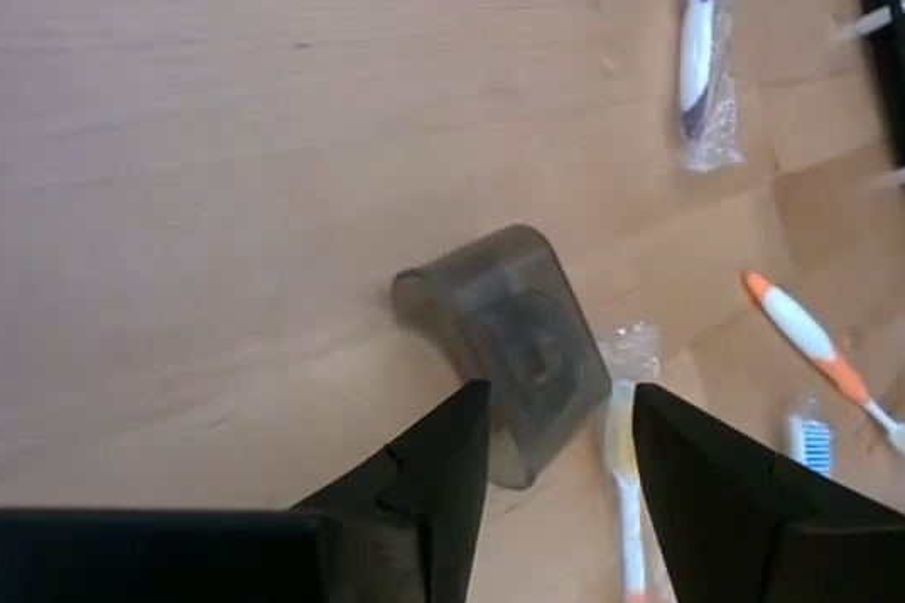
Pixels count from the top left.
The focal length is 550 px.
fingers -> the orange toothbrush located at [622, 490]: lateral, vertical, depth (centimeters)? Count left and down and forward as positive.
(-2.5, 5.7, 4.5)

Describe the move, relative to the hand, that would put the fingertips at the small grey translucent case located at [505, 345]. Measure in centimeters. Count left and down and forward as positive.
(1.1, -0.7, 1.5)

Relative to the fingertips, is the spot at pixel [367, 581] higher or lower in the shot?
lower

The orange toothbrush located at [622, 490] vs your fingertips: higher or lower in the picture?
lower

